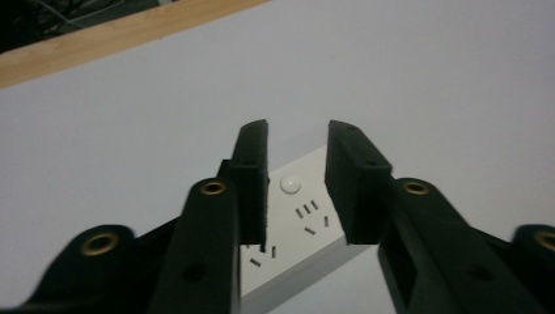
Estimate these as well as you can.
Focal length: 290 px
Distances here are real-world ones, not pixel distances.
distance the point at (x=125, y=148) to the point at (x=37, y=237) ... 9.7 centimeters
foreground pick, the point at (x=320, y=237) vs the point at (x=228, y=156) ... The point at (x=320, y=237)
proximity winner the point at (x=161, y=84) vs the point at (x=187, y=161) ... The point at (x=187, y=161)
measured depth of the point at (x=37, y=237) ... 22.5 centimeters
